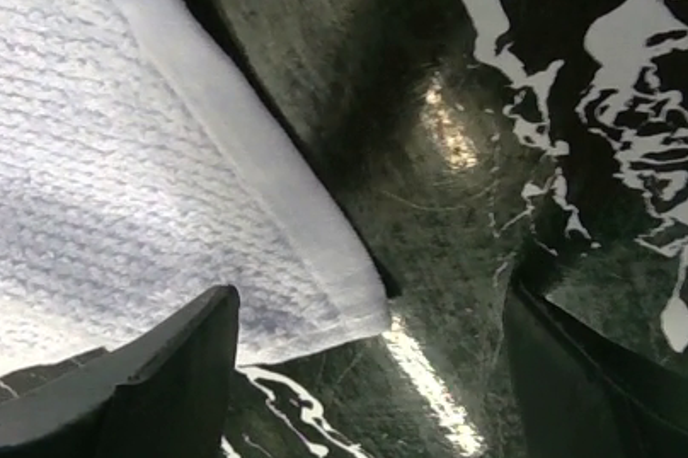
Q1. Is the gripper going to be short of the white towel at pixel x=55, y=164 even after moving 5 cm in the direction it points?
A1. No.

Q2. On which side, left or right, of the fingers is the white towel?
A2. Left.

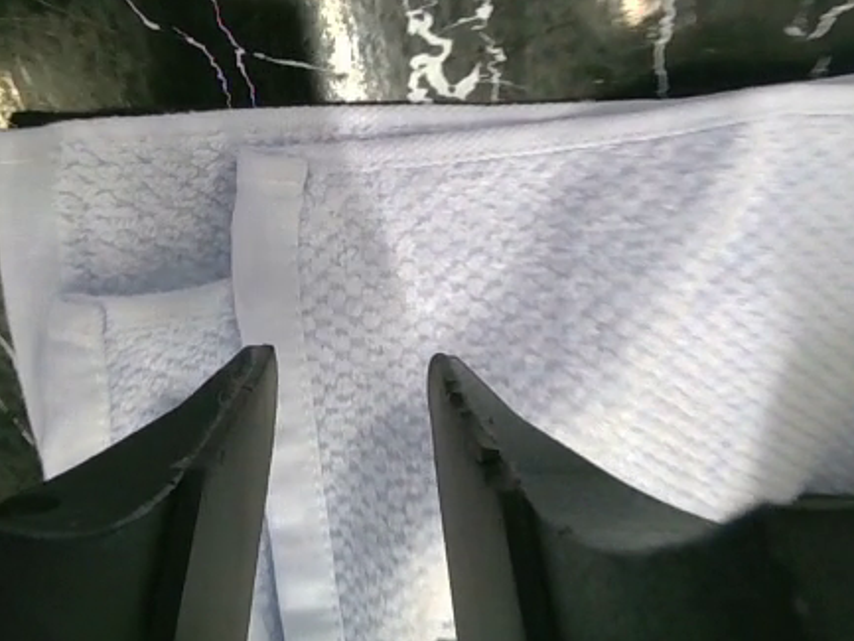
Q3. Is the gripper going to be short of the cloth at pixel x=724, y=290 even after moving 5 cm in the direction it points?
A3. No.

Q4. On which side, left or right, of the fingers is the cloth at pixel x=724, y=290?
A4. Right.

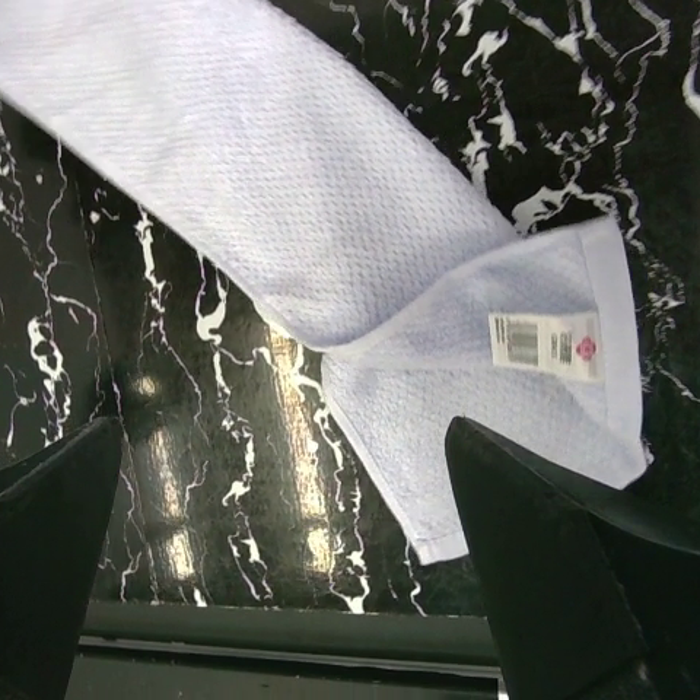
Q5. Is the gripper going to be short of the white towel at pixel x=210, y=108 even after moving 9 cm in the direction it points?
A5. Yes.

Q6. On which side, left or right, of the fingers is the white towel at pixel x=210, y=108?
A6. Left.

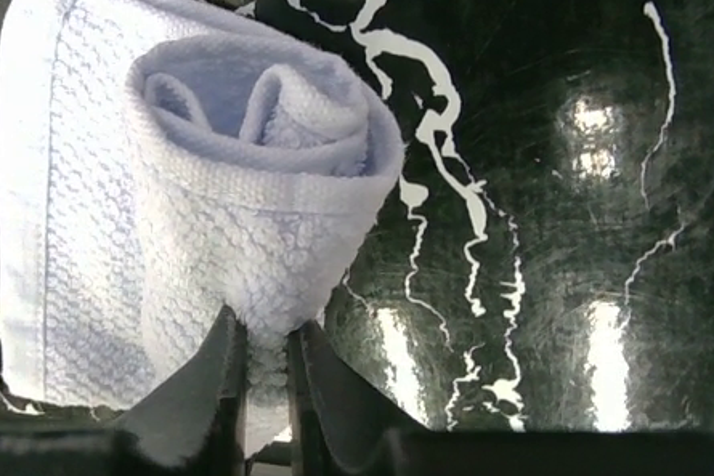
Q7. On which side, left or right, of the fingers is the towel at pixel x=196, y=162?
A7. Left.

